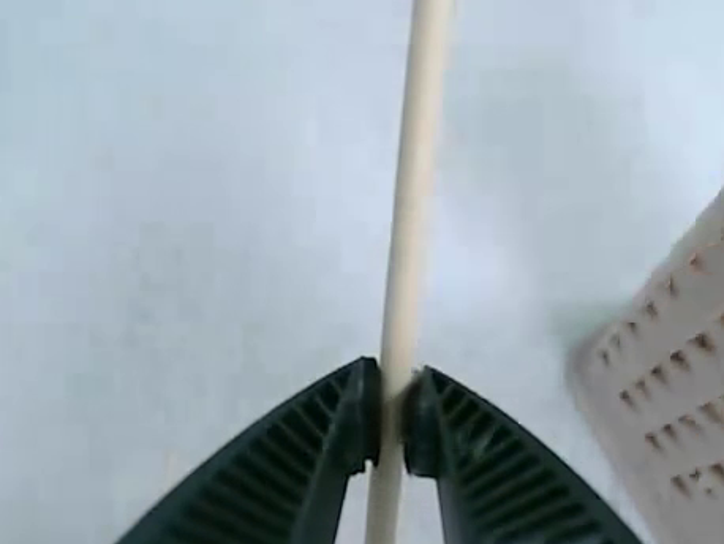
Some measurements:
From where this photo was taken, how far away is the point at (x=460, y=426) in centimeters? 11.3
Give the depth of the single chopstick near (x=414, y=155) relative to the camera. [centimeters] 12.3
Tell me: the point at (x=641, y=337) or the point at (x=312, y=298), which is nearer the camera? point at (x=641, y=337)
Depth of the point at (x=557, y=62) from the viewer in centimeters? 34.9
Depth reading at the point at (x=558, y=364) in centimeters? 28.3
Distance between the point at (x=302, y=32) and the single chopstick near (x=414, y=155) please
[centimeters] 26.0
